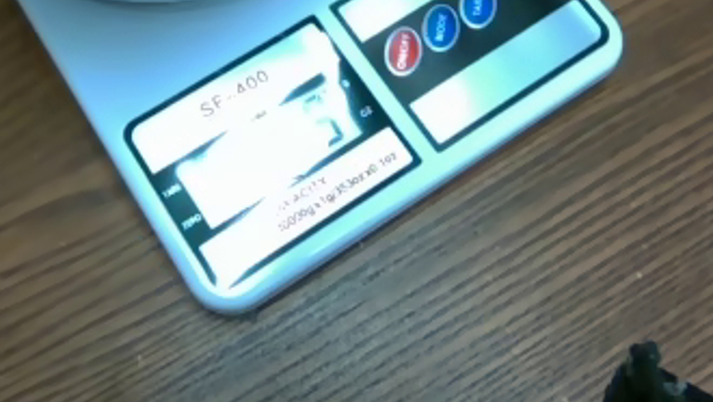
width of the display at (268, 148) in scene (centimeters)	7
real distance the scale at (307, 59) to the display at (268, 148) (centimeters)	3
